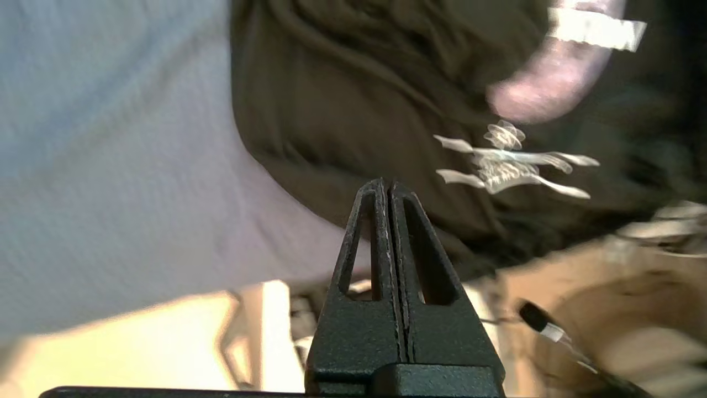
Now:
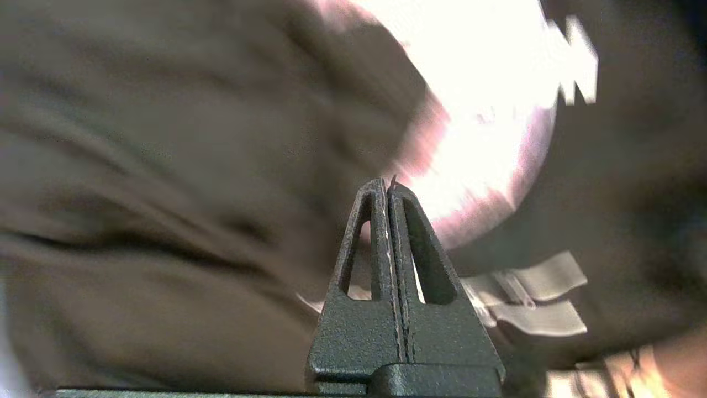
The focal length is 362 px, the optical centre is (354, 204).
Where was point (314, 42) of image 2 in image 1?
out of view
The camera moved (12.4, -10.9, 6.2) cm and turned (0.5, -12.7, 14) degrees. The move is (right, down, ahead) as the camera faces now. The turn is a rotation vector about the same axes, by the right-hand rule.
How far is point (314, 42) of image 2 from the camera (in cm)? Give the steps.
Same point in image 1: out of view, so can't triangulate
Depth by eye ≈ 14.8 cm
